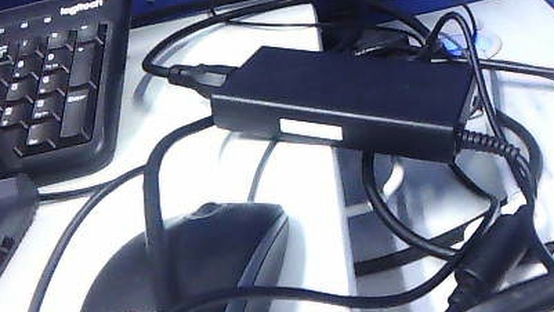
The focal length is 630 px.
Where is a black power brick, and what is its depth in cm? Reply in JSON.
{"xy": [380, 105], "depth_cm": 31.3}
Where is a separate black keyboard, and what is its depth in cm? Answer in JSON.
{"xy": [43, 62], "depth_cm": 38.9}
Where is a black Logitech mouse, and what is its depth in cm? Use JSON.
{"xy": [227, 243], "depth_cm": 22.4}
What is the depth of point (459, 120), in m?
0.301
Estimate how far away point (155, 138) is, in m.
0.361
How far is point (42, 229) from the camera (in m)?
0.307
